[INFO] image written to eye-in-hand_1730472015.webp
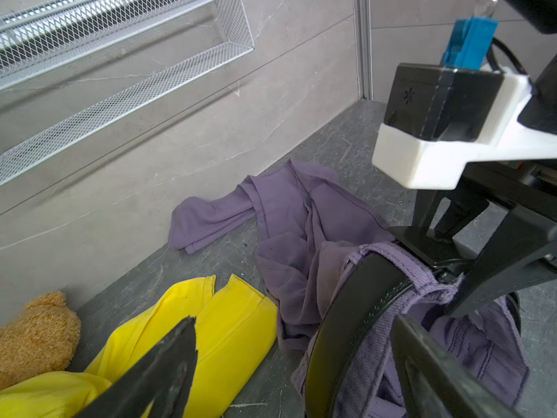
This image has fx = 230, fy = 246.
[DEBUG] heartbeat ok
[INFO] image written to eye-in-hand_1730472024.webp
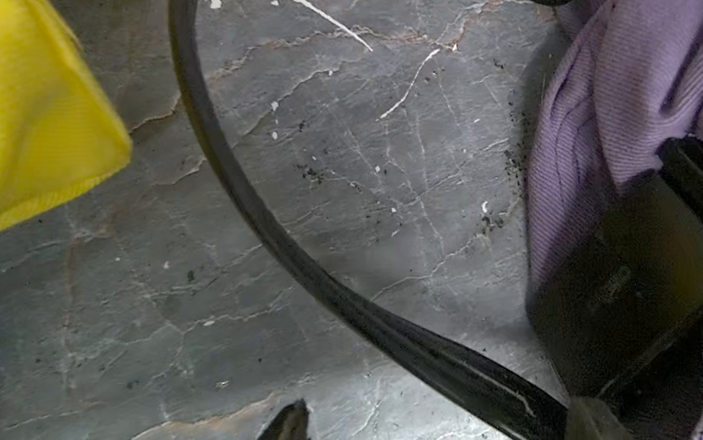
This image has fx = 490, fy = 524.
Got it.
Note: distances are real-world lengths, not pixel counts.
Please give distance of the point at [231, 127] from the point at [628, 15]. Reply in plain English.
Straight-line distance, the point at [231, 127] to the point at [628, 15]: 0.136 m.
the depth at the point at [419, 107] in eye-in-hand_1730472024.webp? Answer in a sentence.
The distance from the camera to the point at [419, 107] in eye-in-hand_1730472024.webp is 0.174 m.
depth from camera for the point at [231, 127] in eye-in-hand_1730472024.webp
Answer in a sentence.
The distance from the camera to the point at [231, 127] in eye-in-hand_1730472024.webp is 0.176 m.
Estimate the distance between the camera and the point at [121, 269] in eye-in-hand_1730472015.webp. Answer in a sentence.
Relative to the camera, the point at [121, 269] in eye-in-hand_1730472015.webp sits at a depth of 0.583 m.
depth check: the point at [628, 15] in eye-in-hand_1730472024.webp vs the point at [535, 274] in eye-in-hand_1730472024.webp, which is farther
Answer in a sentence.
Seen from the camera, of the point at [628, 15] in eye-in-hand_1730472024.webp and the point at [535, 274] in eye-in-hand_1730472024.webp the further one is the point at [535, 274] in eye-in-hand_1730472024.webp.
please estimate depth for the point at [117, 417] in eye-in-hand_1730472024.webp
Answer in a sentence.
The camera sees the point at [117, 417] in eye-in-hand_1730472024.webp at a depth of 0.174 m.
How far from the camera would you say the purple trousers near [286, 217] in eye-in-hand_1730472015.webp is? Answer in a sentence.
From where the picture was taken, the purple trousers near [286, 217] in eye-in-hand_1730472015.webp is about 0.526 m away.
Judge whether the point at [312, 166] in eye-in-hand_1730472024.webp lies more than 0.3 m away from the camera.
Nope
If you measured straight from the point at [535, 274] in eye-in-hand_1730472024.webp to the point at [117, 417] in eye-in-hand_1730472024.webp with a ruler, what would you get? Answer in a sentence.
From the point at [535, 274] in eye-in-hand_1730472024.webp to the point at [117, 417] in eye-in-hand_1730472024.webp it is 0.141 m.
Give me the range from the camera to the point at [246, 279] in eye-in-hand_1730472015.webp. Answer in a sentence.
From the lens, the point at [246, 279] in eye-in-hand_1730472015.webp is about 0.463 m away.
